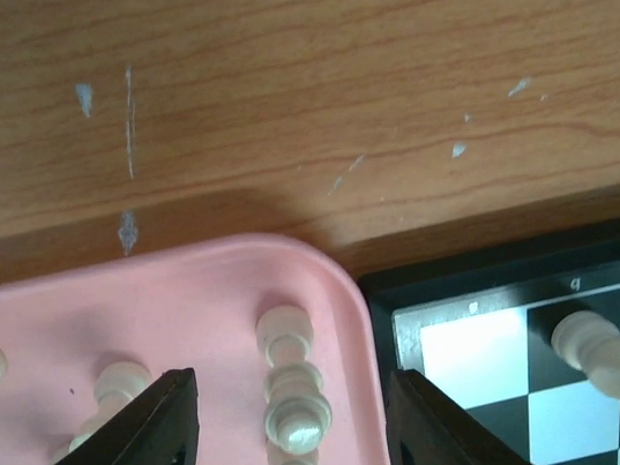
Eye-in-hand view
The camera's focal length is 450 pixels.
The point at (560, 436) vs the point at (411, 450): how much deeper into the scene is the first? 7.4 cm.
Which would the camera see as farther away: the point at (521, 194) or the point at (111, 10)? The point at (521, 194).
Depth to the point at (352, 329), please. 14.0 cm.
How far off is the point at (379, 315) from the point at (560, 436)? 8.2 cm.
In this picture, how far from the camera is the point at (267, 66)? 12.3 cm.
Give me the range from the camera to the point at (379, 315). 13.2 cm.
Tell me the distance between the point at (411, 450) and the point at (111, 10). 12.3 cm.
